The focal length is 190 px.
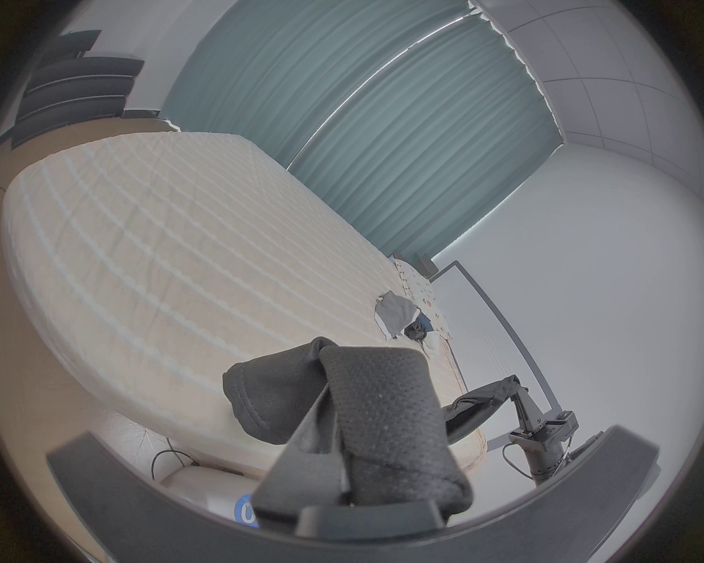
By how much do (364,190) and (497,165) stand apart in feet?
4.53

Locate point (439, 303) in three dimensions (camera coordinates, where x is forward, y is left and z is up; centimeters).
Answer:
(154.8, -76.0, -18.9)

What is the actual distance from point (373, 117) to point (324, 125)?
0.41 metres

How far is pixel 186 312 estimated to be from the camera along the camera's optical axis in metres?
0.27

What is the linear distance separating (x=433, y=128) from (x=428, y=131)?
57 mm

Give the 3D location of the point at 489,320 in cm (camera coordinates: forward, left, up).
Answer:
(110.7, -93.8, -26.6)

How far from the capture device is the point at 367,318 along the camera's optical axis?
722 mm

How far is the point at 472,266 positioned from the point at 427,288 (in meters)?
0.47

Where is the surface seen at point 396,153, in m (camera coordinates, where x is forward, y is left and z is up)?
(1.438, -0.392, 1.105)

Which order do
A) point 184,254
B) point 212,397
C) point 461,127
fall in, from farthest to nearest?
point 461,127 > point 184,254 > point 212,397

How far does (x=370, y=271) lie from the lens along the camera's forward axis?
109.5cm

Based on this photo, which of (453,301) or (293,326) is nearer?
(293,326)

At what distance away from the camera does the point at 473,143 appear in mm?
1325

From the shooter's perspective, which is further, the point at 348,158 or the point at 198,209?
the point at 348,158

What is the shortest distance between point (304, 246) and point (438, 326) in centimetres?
105.5

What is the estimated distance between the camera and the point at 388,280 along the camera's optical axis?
4.044 feet

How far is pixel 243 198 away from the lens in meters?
0.61

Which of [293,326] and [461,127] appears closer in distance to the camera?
[293,326]

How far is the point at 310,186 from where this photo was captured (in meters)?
1.60

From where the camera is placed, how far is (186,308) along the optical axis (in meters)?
0.27

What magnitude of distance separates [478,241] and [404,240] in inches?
29.05

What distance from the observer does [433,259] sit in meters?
1.98

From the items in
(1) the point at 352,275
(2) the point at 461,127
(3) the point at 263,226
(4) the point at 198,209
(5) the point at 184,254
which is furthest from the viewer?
(2) the point at 461,127
